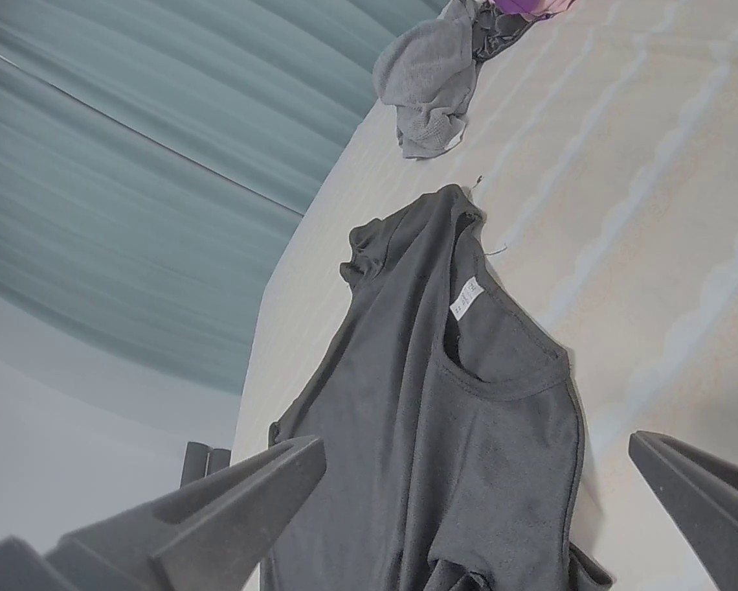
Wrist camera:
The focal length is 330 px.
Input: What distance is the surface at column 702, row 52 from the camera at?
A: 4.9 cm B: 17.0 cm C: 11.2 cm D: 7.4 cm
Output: C: 11.2 cm
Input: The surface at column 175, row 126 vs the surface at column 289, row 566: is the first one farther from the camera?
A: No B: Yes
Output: B: Yes
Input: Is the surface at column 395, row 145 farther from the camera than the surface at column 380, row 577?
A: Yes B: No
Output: A: Yes
